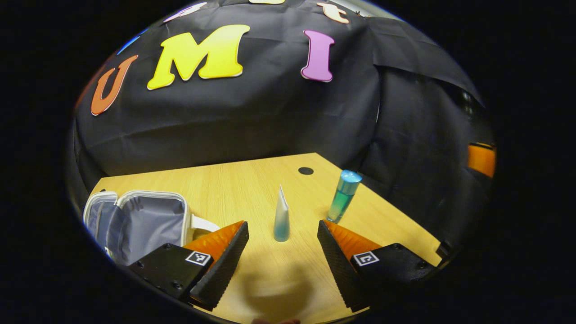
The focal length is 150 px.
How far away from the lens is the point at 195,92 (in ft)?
1.046

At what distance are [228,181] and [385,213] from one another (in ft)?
1.442

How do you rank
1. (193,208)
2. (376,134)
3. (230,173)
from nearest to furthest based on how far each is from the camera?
(193,208)
(230,173)
(376,134)

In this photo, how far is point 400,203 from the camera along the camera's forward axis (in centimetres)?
52.8

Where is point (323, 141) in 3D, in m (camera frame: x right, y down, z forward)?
(0.162, -0.109, 0.616)

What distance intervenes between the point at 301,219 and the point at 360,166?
0.648 m

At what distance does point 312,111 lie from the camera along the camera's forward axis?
52.3 centimetres

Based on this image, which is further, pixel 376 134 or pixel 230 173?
pixel 376 134

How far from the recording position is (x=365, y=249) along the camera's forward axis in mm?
75

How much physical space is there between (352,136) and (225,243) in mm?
703

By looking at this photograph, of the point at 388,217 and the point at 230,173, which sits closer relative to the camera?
the point at 388,217

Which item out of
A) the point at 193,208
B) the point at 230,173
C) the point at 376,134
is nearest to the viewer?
the point at 193,208

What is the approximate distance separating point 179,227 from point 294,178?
0.335 m

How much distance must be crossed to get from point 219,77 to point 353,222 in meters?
0.580

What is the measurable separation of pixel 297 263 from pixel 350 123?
655mm

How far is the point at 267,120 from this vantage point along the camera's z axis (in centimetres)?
47.3

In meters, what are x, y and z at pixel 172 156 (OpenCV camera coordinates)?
(-0.403, -0.028, 0.380)

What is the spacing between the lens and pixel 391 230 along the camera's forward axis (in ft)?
0.754

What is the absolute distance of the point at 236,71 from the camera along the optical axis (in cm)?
34.0

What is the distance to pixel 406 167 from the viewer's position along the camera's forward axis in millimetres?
499

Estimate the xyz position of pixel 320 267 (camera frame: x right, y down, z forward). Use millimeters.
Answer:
(54, 195, 170)

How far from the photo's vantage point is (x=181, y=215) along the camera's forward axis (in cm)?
21.5
